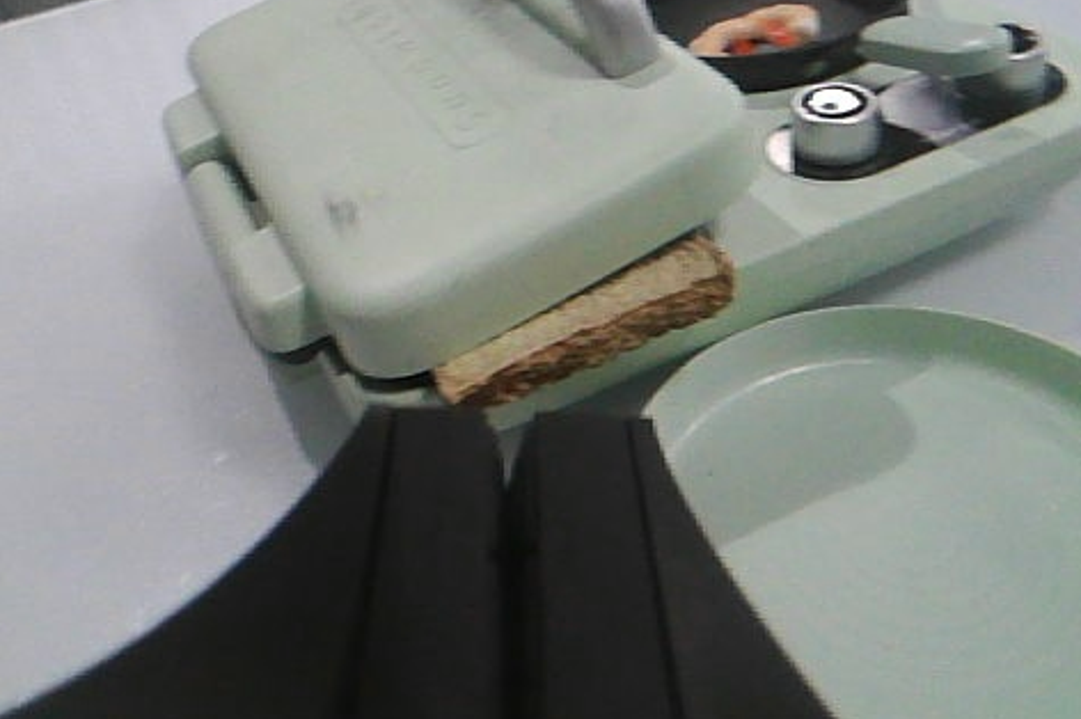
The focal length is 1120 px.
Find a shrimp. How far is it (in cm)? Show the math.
Pixel: (782, 24)
Endpoints: (694, 38), (818, 21)
Size in pixels = √((818 - 694)² + (38 - 21)²) = 125 px
Real size ≈ 6.0 cm
Depth = focal length · real size / size in pixels = 1120 · 6.0 / 125 = 53.8 cm
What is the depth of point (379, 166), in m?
0.406
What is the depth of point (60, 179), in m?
0.639
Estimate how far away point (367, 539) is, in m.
0.090
